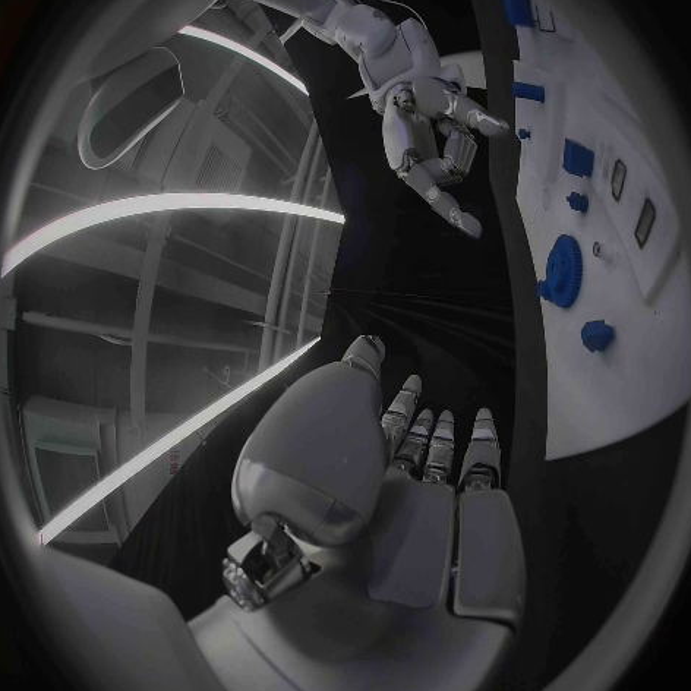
Input: I'd like the distance from the camera to the surface at (251, 261). (in cm)
Output: 235
Input: In terms of distance from the camera, by what margin does the surface at (214, 236) exceed the surface at (352, 254) in cm?
Output: 38
Input: What's the range from the camera to the surface at (321, 350) in cm?
Output: 141
Input: I'm checking: the surface at (223, 403) further than 300cm from the camera? Write 1 for yes and 0 for no.
Output: 0
Input: Straight-line distance, the surface at (214, 357) to the surface at (223, 403) in cm?
Output: 103
Input: depth of the surface at (207, 161)
(in cm)
Output: 149
